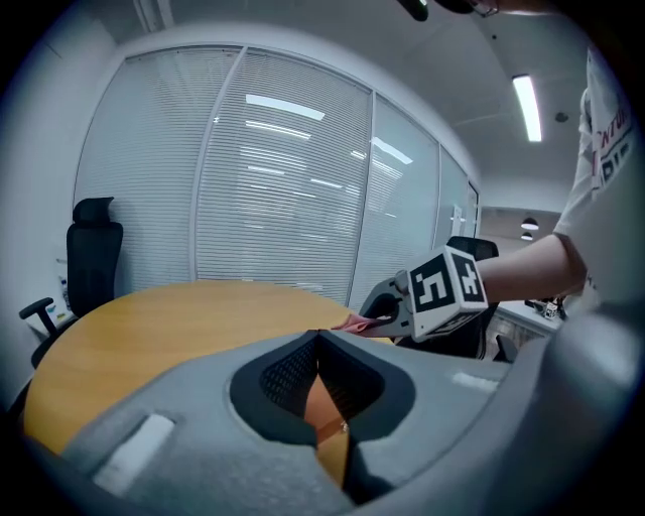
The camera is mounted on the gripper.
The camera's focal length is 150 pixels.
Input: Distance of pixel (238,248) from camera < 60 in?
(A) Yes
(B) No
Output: (A) Yes
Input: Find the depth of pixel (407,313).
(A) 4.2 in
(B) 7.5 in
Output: (B) 7.5 in
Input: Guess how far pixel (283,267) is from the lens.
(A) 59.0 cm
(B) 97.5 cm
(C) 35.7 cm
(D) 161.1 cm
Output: (B) 97.5 cm
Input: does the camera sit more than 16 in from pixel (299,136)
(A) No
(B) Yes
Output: (B) Yes
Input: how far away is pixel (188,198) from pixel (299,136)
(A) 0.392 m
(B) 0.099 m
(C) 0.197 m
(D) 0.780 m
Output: (D) 0.780 m
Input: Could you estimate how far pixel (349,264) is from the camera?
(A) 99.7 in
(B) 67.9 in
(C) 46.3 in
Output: (C) 46.3 in
